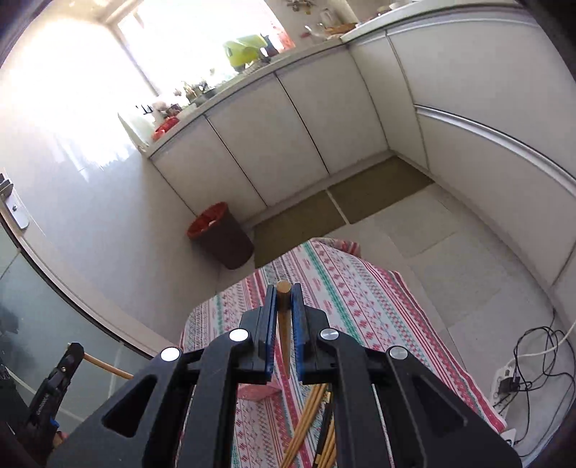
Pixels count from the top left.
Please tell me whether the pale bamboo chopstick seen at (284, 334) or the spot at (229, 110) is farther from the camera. It would be the spot at (229, 110).
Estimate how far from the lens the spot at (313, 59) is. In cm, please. About 81.6 cm from the camera.
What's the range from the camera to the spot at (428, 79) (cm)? 45.8 cm, roughly.
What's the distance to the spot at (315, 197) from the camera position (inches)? Somewhere near 50.8 in.
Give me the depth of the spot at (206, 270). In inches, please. About 44.9 in from the camera.
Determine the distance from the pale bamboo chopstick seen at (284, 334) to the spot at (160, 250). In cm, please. It's about 93.9 cm.
